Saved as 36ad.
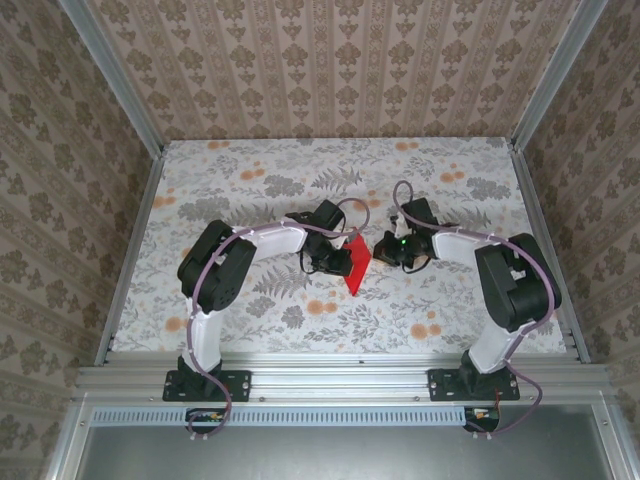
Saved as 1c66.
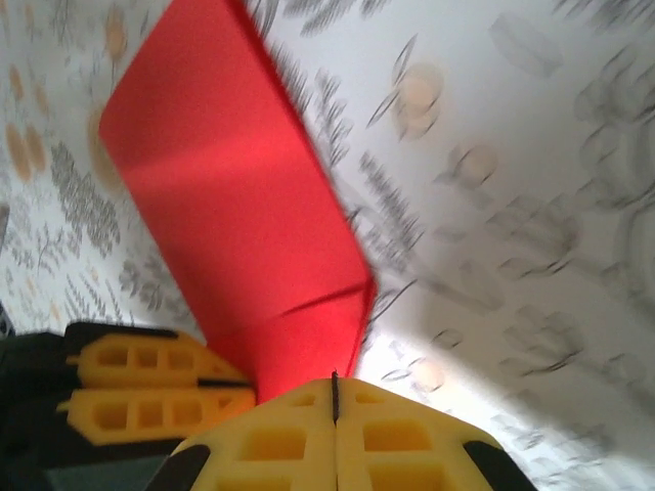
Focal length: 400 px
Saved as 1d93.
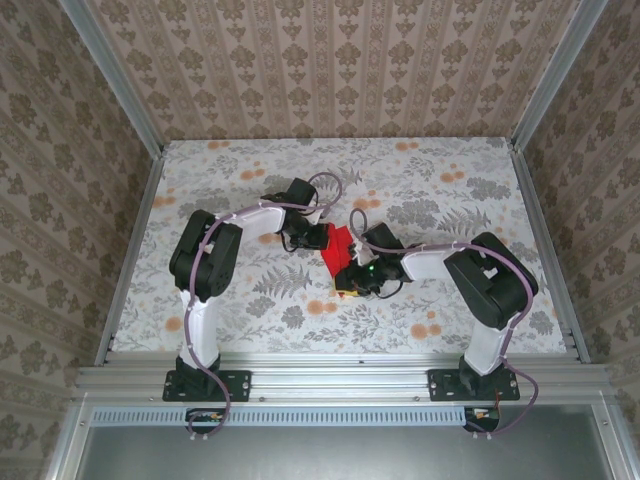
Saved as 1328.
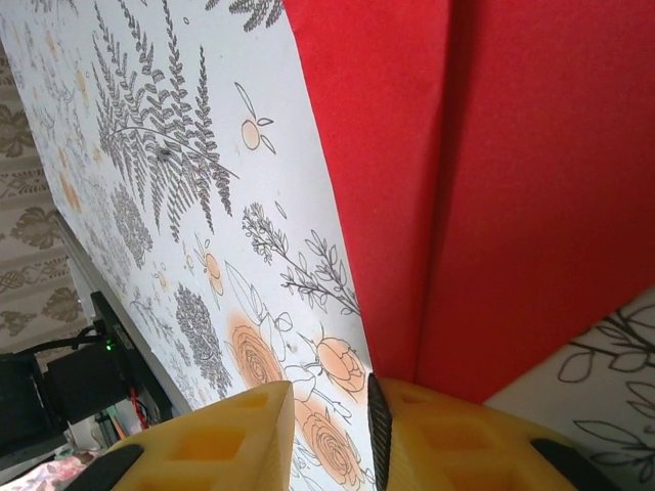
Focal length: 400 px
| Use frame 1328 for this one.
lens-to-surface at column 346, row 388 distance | 10.9 centimetres |
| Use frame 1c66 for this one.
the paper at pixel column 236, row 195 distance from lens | 13.3 centimetres |
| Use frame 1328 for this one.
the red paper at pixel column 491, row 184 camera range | 5.9 centimetres |
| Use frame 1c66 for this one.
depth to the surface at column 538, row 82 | 7.1 centimetres |
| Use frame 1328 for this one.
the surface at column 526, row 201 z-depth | 5.6 centimetres |
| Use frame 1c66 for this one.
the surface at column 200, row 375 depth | 14.9 centimetres |
